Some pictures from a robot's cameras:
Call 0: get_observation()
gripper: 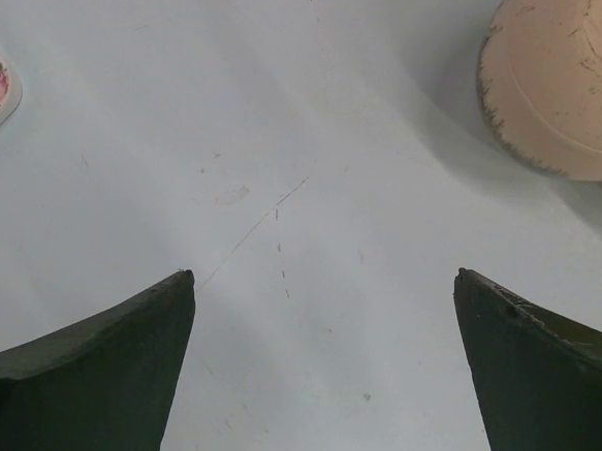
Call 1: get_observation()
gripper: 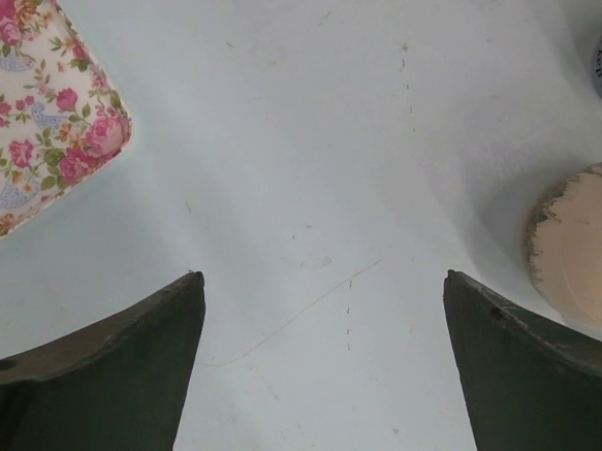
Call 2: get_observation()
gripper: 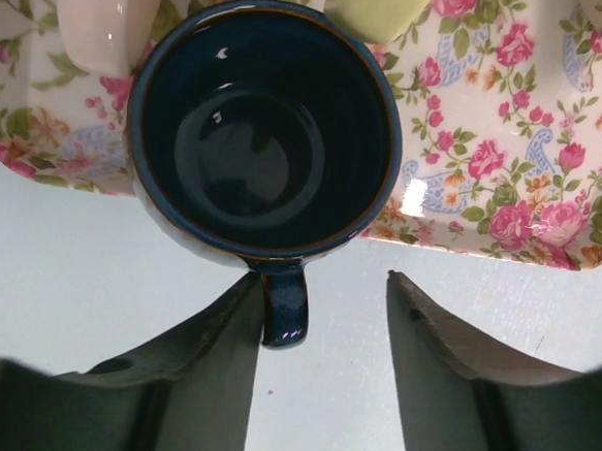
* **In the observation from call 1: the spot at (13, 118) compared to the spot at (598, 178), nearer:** The spot at (598, 178).
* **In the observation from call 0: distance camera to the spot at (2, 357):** 8.3 cm.
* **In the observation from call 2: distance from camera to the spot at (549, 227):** 23.0 cm.
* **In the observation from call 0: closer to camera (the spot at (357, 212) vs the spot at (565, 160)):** The spot at (565, 160).
